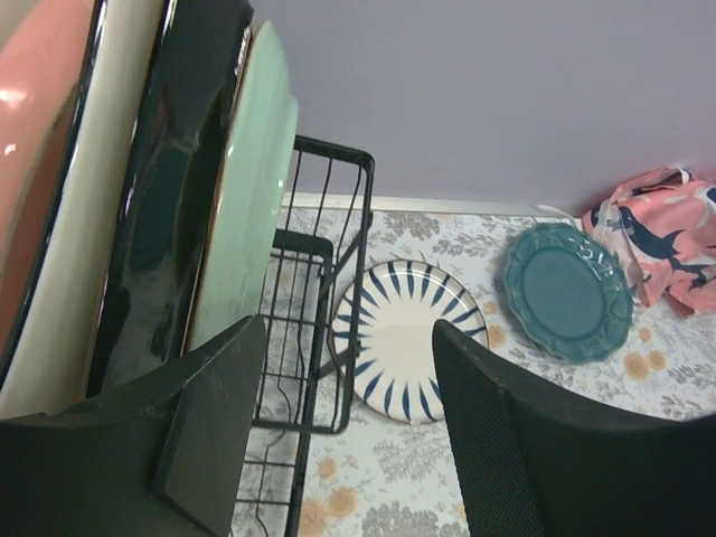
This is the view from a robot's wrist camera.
**Looking at this photo, what's the depth of the spot at pixel <288, 284> in cm? Answer in JSON.**
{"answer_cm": 53.6}

**Checking: how far is the spot at pixel <257, 414> from my camera right now in cm? Answer in JSON.**
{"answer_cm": 47.1}

**If I drew a straight line from the spot at pixel <369, 65> to the spot at pixel <257, 414>, how long would it be in cm? Answer in JSON.**
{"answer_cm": 37.1}

**How far does the spot at pixel <369, 65> lie from the point of view of this shot in cm? Answer in JSON.**
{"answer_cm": 40.8}

